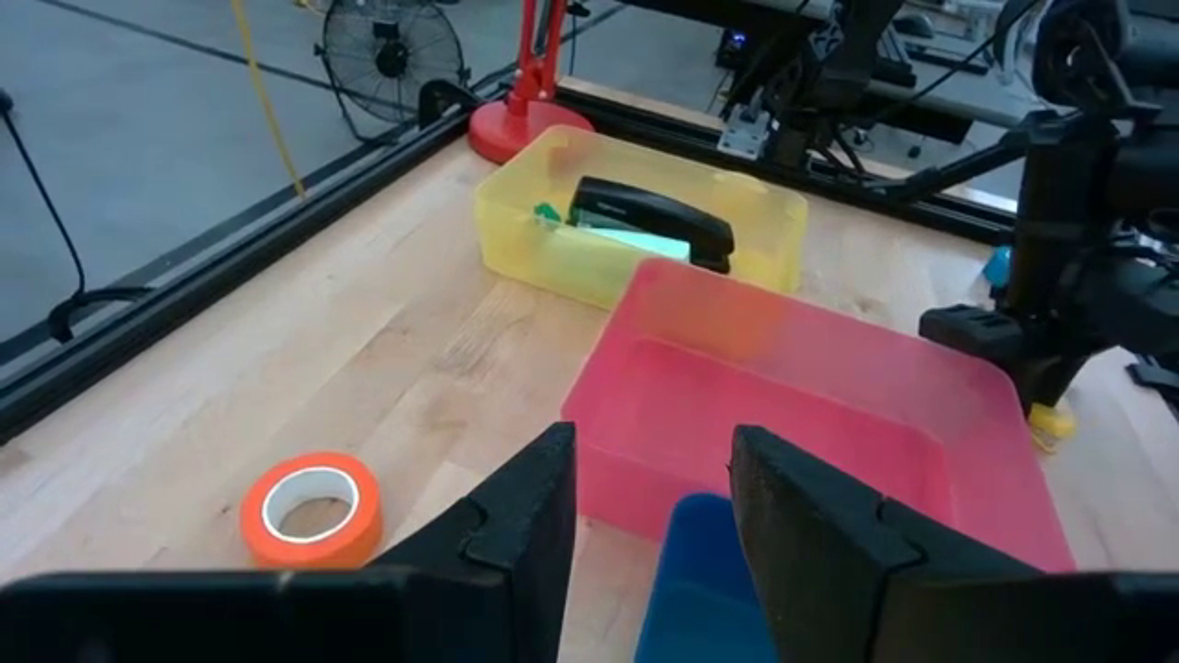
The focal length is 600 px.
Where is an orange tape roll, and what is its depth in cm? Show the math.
Location: (321, 476)
Endpoints: (242, 510), (380, 510)
Size in the image = 380 - 242 = 138 px
Physical size ~ 6.3 cm
Distance = focal length * physical size / size in the image = 600 * 6.3 / 138 = 27.4 cm
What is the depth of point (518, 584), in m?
0.062
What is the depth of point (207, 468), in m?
0.315
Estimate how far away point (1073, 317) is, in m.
0.391
